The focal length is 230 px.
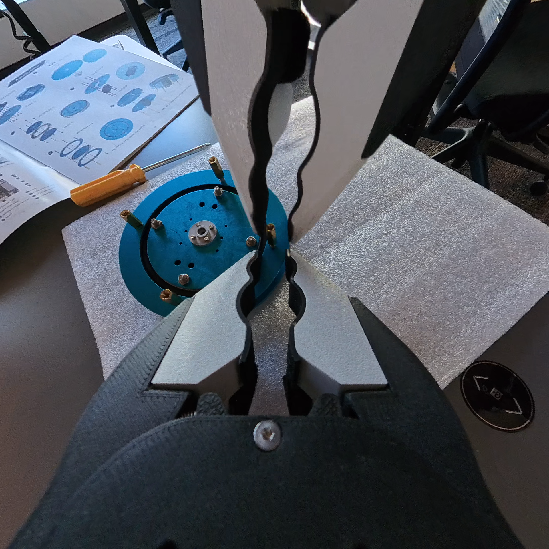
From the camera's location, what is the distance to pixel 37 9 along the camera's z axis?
1837 millimetres

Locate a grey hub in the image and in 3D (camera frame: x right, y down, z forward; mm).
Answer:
(202, 231), at (-51, -31, 162)

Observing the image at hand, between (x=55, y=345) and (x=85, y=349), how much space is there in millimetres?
26

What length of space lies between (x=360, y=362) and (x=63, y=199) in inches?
11.56

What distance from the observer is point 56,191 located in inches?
9.04

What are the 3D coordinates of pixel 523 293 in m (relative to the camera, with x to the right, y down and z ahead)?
(0.157, 0.012, 0.145)

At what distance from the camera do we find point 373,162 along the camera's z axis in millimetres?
206

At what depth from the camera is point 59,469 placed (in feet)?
0.160

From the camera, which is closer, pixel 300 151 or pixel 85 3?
pixel 300 151

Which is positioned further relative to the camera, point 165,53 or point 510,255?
point 165,53

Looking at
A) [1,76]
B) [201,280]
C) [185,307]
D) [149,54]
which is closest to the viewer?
[185,307]

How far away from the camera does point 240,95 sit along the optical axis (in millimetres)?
89

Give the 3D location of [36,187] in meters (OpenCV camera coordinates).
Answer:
(-0.239, -0.087, 0.231)

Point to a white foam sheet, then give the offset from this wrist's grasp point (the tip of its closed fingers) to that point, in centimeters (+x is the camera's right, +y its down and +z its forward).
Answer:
(416, 252), offset (10.2, -0.1, 1.2)

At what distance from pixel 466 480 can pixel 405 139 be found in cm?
65.8

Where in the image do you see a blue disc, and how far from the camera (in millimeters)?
[166, 237], 163 millimeters

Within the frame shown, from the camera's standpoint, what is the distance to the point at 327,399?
60mm

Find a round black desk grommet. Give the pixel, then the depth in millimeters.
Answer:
(496,395), 128 millimeters

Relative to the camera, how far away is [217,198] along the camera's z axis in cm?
17.4

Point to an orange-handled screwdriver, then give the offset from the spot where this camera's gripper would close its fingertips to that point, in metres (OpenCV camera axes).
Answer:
(107, 185), offset (-0.161, -0.071, 0.069)

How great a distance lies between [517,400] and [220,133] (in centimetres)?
20.6

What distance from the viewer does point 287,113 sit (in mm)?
134
